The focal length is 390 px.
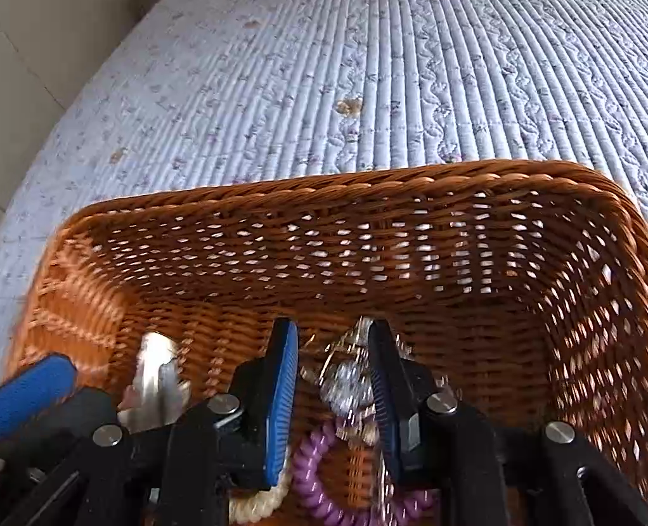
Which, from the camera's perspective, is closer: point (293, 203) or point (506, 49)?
point (293, 203)

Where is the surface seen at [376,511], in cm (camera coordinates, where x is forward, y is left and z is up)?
(12.0, -1.8, -9.0)

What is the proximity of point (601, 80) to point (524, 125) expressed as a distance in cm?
9.6

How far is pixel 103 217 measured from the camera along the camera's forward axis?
0.186m

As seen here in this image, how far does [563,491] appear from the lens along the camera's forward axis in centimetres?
5.2

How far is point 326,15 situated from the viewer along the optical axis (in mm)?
356

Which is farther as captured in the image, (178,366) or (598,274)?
(178,366)

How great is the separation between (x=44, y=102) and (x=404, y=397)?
1.355 meters

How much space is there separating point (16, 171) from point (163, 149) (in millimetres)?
982

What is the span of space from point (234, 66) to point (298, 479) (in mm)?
354

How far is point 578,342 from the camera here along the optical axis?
0.126 m

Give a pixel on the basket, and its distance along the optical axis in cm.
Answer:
(645, 316), 9.1 cm

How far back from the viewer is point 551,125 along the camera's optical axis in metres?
0.211

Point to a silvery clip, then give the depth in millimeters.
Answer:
[157, 373], 163 millimeters

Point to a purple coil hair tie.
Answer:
(328, 487)

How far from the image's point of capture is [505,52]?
0.257 meters

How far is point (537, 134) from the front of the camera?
21.1 cm

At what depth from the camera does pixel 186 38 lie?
16.65 inches

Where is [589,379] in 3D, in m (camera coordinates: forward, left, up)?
(0.115, -0.097, -0.045)

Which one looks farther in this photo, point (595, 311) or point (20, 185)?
point (20, 185)
